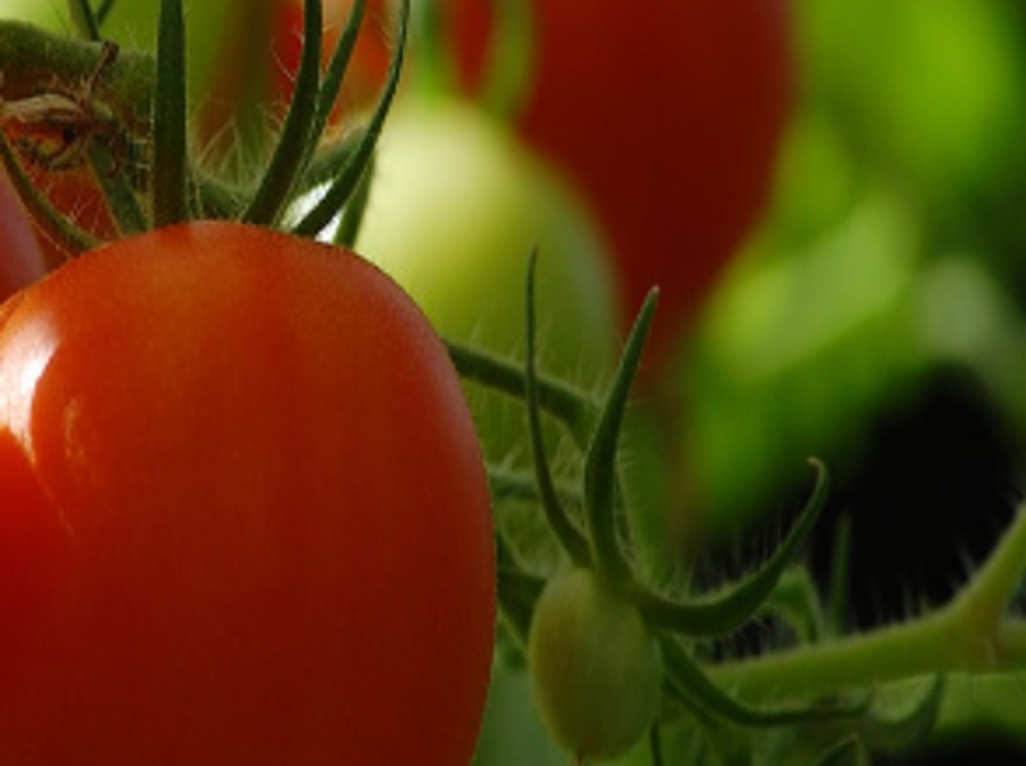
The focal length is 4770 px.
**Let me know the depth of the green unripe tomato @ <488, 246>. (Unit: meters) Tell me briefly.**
From where the picture was taken, the green unripe tomato @ <488, 246> is about 0.449 m away.

